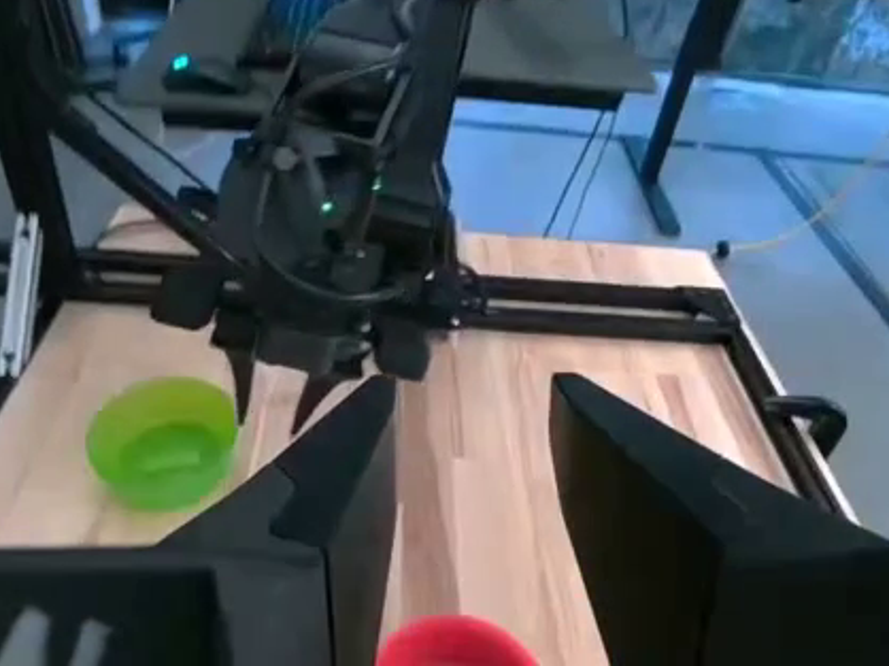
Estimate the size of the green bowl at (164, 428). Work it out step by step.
Actual size: about 11.5 cm
Edges: (88, 444), (232, 444)
Size in the image = 232 - 88 = 144 px
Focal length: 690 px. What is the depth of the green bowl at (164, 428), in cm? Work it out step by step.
Distance = focal length * actual size / size in the image = 690 * 11.5 / 144 = 55.1 cm
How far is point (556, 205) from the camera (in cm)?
268.2
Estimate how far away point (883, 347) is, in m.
2.185
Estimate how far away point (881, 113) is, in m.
3.728
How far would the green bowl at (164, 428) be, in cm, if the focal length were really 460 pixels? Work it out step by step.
Distance = focal length * actual size / size in the image = 460 * 11.5 / 144 = 36.7 cm
